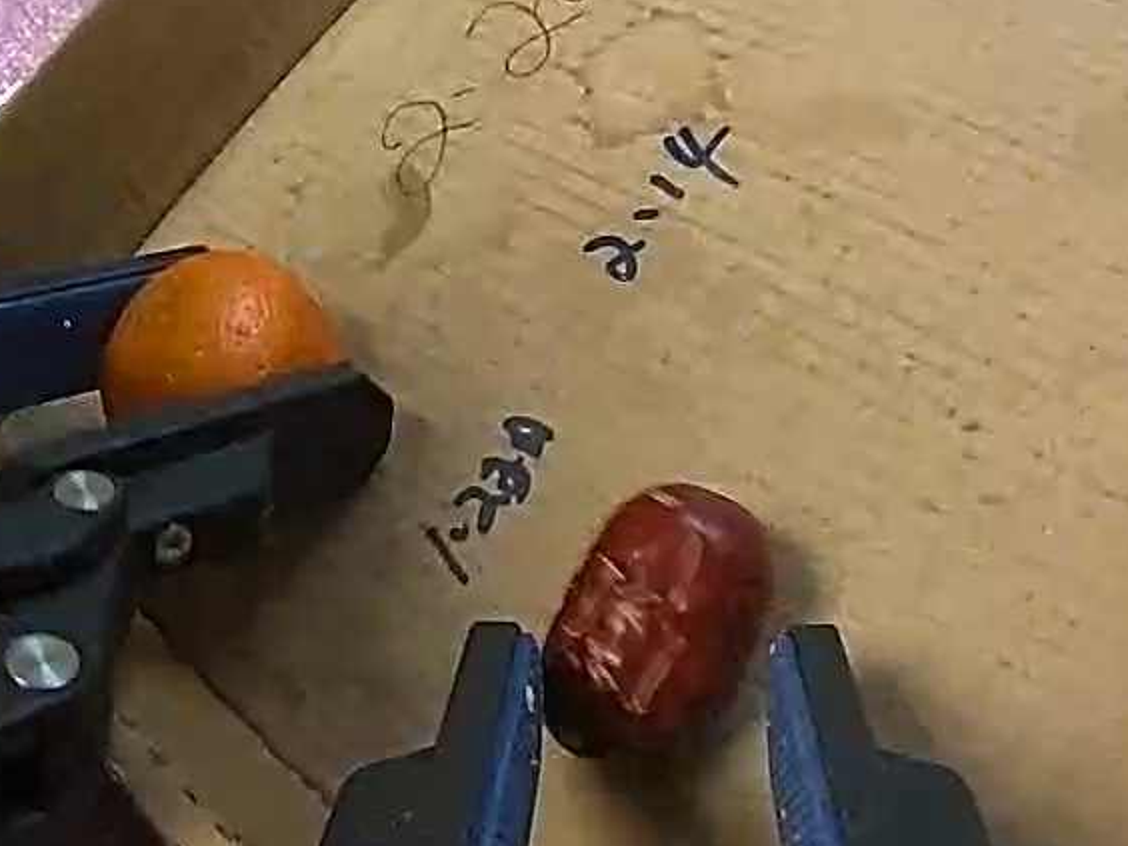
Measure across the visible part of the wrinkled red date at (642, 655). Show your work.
Real span ≈ 3.0 cm
Endpoints: (599, 754), (715, 493)
Apparent span = √((715 - 599)² + (754 - 493)²) = 286 px
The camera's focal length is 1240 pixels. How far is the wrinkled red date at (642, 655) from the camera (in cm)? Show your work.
Distance from the camera = focal length · real span / apparent span = 1240 · 3.0 / 286 = 13.0 cm
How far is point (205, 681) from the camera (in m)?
0.157
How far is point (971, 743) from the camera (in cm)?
12.7
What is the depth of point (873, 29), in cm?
18.1
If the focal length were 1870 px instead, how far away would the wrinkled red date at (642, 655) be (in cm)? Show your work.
Distance from the camera = focal length · real span / apparent span = 1870 · 3.0 / 286 = 19.6 cm
